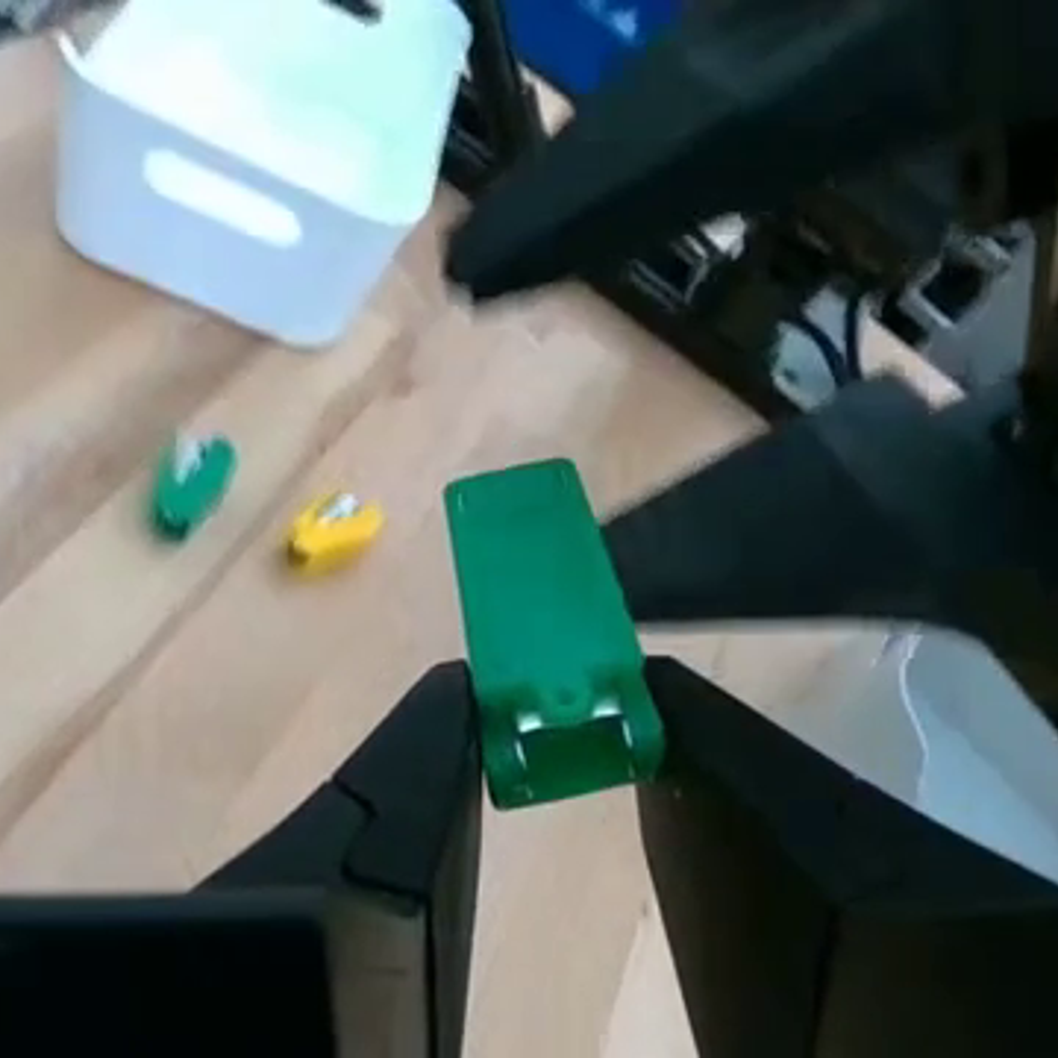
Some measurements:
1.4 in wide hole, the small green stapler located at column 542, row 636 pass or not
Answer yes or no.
yes
